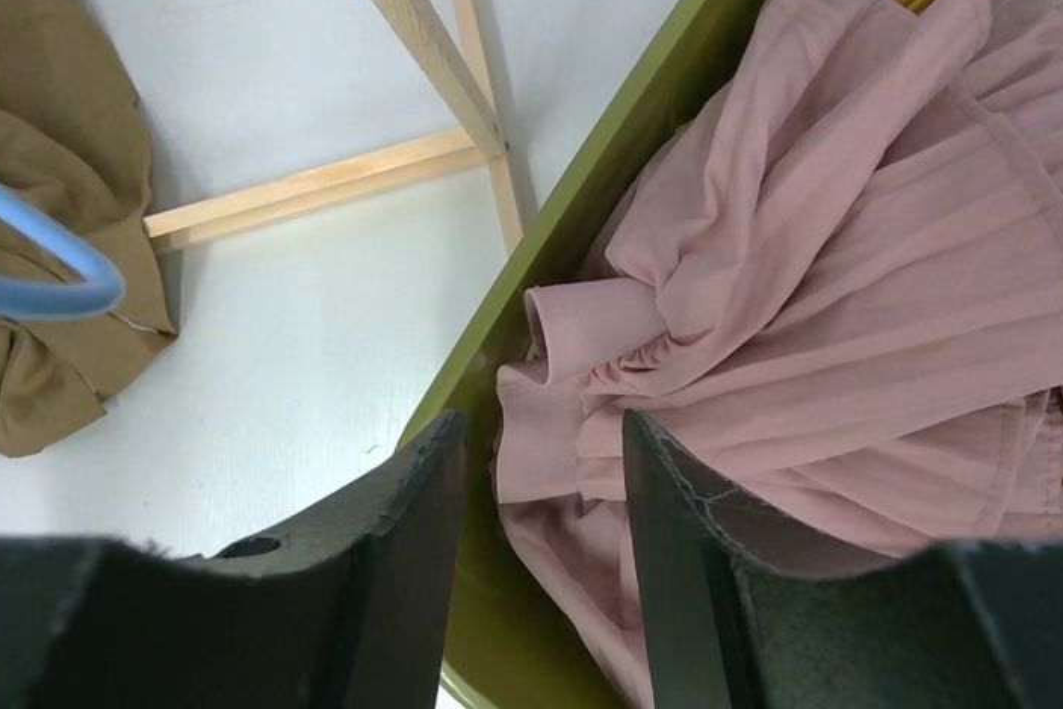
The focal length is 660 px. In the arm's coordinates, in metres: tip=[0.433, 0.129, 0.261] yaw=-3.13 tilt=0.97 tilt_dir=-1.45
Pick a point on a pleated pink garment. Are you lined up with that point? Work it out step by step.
Pleated pink garment: pixel (852, 307)
Going straight down, the gripper lands at: (589, 410)
Error right in the picture ≈ 0.091 m
Error up in the picture ≈ 0.036 m
Picture right, in the arm's axes = (cos(yaw), sin(yaw)) = (cos(-3.13), sin(-3.13)) = (-1.000, -0.012)
Picture up, in the arm's axes = (-sin(yaw), cos(yaw)) = (0.012, -1.000)
Move = error right × picture right + error up × picture up = 0.091 × (-1.000, -0.012) + 0.036 × (0.012, -1.000) = (-0.091, -0.037) m
New position = tip + move = (0.433, 0.129) + (-0.091, -0.037) = (0.342, 0.092) m
Distance to move = √((-0.091)² + (-0.037)²) = 0.098 m
Lined up (within 0.02 m)? 0.098 ≥ 0.02, so no
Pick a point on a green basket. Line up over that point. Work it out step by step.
Green basket: pixel (517, 662)
Going straight down, the gripper lands at: (589, 410)
Error right in the picture ≈ -0.028 m
Error up in the picture ≈ -0.100 m
Picture right, in the arm's axes = (cos(yaw), sin(yaw)) = (cos(-3.13), sin(-3.13)) = (-1.000, -0.012)
Picture up, in the arm's axes = (-sin(yaw), cos(yaw)) = (0.012, -1.000)
Move = error right × picture right + error up × picture up = -0.028 × (-1.000, -0.012) + (-0.100) × (0.012, -1.000) = (0.027, 0.100) m
New position = tip + move = (0.433, 0.129) + (0.027, 0.100) = (0.460, 0.229) m
Distance to move = √(0.027² + 0.100²) = 0.104 m
Lined up already (within 0.02 m)? 0.104 ≥ 0.02, so no
